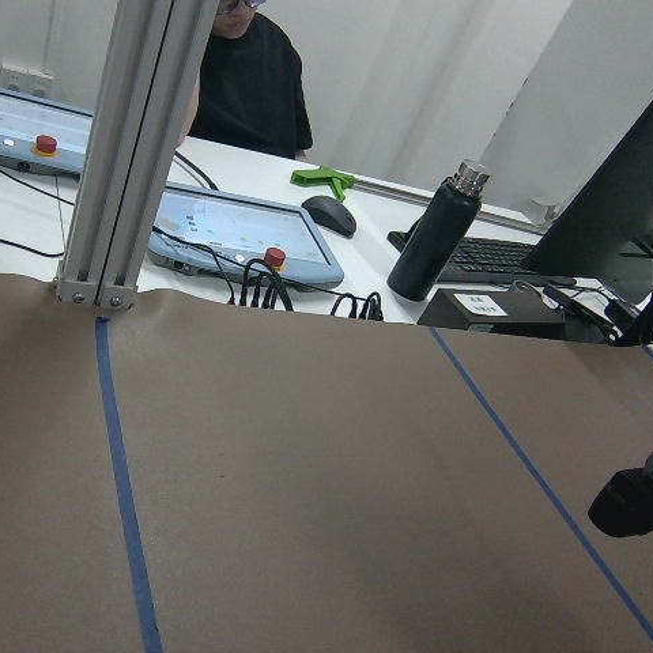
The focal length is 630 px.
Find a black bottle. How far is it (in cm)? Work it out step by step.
Pixel: (455, 204)
Edges: (400, 295), (479, 164)
Size in pixels = sqrt((479 - 400)^2 + (295 - 164)^2) = 153 px
Actual size: about 23.1 cm
Distance = focal length * actual size / size in pixels = 630 * 23.1 / 153 = 95.1 cm
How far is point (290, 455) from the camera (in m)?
0.51
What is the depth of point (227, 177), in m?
1.16
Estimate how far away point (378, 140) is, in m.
2.61
